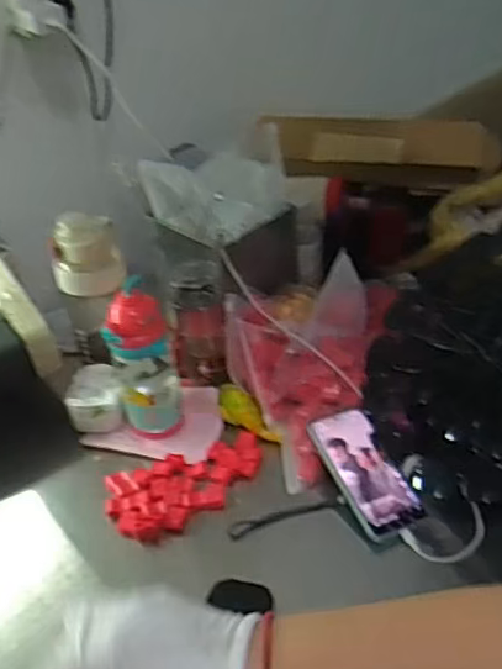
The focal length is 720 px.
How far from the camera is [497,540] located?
0.795 metres

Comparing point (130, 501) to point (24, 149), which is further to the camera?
point (24, 149)

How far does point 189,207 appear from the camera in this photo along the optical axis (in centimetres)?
98.7

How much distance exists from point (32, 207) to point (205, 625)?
2.771 feet

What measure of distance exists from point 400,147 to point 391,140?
17 mm

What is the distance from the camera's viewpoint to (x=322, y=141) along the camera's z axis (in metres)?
1.142

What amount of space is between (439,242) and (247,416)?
1.342ft

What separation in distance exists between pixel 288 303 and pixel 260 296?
0.042 metres

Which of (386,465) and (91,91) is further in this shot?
(91,91)

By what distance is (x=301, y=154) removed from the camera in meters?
1.157

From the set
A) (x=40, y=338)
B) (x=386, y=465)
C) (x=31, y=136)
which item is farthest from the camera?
(x=31, y=136)

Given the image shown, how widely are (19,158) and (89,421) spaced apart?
408 mm

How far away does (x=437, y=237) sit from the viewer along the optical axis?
1092 mm

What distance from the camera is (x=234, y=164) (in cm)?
100.1

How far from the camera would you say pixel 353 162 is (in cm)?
114.6

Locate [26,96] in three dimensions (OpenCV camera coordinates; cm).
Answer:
(-31.8, -33.6, 102.7)

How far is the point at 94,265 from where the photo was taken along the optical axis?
919 mm

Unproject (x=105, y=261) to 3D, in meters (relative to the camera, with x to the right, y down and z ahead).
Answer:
(-0.188, -0.094, 0.928)

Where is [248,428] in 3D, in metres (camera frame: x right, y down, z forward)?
(-0.003, 0.124, 0.941)

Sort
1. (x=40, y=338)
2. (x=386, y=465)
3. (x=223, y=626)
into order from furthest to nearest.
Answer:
(x=40, y=338) → (x=386, y=465) → (x=223, y=626)

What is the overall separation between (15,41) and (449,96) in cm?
124.2

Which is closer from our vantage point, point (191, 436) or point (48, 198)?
point (191, 436)

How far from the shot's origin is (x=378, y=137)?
1.119m
